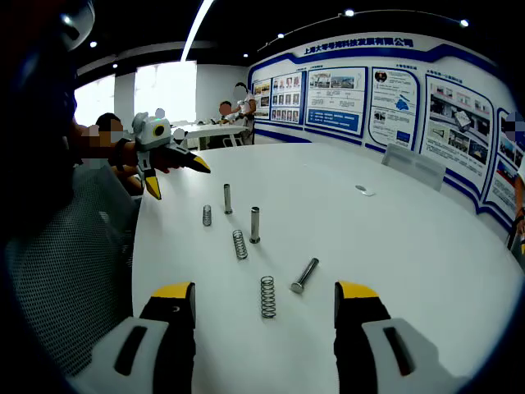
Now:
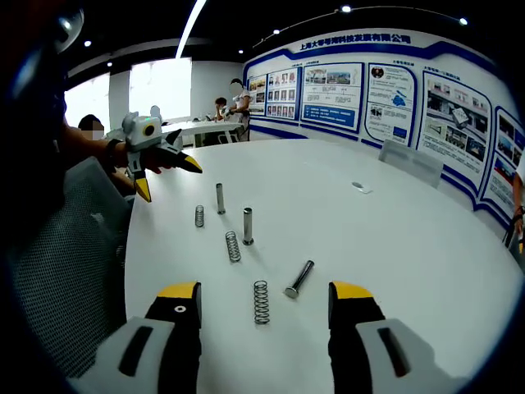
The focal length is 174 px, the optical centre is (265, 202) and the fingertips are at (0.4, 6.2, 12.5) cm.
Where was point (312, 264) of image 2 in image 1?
[317, 261]
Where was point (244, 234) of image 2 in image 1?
[251, 232]
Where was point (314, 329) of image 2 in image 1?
[319, 324]
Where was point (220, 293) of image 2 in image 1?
[226, 289]
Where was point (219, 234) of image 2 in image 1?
[226, 232]
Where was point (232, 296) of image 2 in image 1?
[239, 292]
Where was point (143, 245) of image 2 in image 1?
[151, 243]
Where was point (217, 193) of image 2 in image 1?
[225, 193]
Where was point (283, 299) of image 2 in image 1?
[289, 294]
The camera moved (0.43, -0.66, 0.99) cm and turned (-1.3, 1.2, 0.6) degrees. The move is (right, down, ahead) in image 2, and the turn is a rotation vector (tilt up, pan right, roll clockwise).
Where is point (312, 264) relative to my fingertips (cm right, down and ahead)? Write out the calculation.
In image 1: (317, 261)
Lens distortion: small
Corrected for the turn = (317, 261) rotated by (1.3, -1.2, -0.6) degrees = (313, 256)
Disparity in y = 256 - 264 = -8 px, too small to triangulate
Depth ≈ 21.6 cm
Right of the camera ≈ 6.3 cm
Down from the camera ≈ 8.2 cm
From the fingertips = (right, down, depth) - fingertips = (6.3, 8.2, 21.6) - (0.4, 6.2, 12.5) = (5.9, 2.0, 9.1) cm
Would the fingertips close on that exact spot? no
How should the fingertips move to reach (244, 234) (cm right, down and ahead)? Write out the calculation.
In image 1: (251, 232)
Lens distortion: small
Corrected for the turn = (251, 232) rotated by (1.3, -1.2, -0.6) degrees = (248, 228)
Disparity in y = 228 - 234 = -6 px, too small to triangulate
Depth ≈ 25.0 cm
Right of the camera ≈ -3.2 cm
Down from the camera ≈ 4.6 cm
From the fingertips = (right, down, depth) - fingertips = (-3.2, 4.6, 25.0) - (0.4, 6.2, 12.5) = (-3.6, -1.6, 12.5) cm
Would the fingertips close on that exact spot? no
